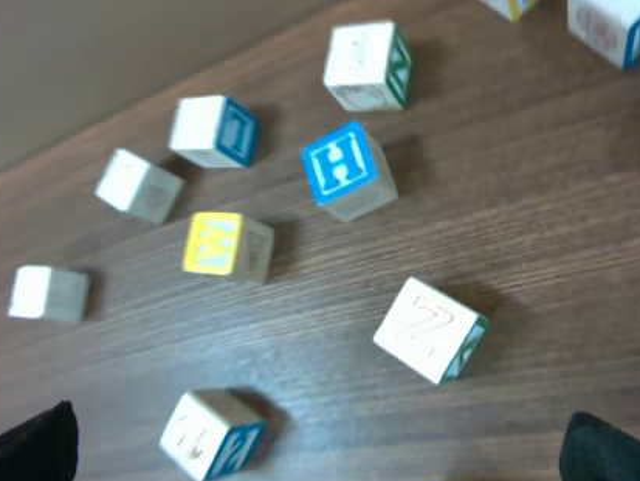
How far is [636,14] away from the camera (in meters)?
0.181

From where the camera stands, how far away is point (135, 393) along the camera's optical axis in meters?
0.282

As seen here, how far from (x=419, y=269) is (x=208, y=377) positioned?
125 millimetres

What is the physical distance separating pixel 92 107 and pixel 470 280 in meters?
0.279

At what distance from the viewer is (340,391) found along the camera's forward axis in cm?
22.9

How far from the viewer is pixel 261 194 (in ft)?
0.906

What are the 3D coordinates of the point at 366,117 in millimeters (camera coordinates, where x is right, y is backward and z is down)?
(24, -258, -63)

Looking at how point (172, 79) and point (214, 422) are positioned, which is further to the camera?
point (172, 79)

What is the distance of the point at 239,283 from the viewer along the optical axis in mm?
269

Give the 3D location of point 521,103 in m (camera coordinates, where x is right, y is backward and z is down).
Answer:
(0.090, -0.224, -0.061)

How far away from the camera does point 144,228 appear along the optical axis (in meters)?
0.309

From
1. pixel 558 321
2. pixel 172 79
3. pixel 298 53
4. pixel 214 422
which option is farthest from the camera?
pixel 172 79

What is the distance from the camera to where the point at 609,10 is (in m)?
0.187

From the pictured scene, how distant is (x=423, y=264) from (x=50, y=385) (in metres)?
0.249

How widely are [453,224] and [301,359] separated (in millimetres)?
96

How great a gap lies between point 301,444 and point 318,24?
0.224m

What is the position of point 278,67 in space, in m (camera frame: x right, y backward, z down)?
(-0.024, -0.292, -0.099)

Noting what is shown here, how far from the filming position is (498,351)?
0.204 m

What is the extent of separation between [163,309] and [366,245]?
0.416ft

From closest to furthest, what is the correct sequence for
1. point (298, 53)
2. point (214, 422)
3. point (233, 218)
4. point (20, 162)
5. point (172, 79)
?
point (214, 422)
point (233, 218)
point (298, 53)
point (172, 79)
point (20, 162)

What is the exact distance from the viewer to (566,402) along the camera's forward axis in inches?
7.42

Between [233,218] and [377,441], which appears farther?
[233,218]

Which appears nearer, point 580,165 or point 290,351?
point 580,165
